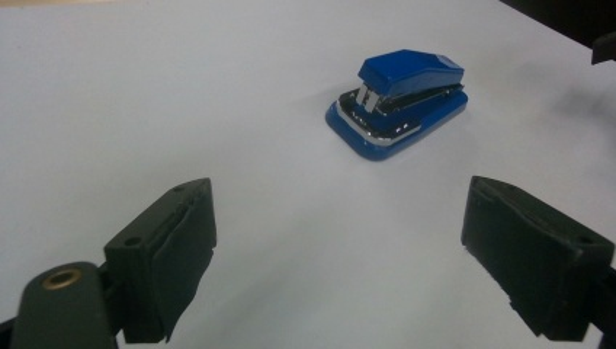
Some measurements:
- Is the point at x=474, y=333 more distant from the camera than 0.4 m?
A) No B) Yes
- A
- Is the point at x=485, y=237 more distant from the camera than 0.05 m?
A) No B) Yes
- B
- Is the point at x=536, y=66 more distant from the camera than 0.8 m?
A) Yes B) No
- B
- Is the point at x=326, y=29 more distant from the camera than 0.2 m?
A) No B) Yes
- B
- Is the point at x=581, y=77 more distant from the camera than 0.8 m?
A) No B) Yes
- A
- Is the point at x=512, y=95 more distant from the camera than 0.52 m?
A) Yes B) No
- B
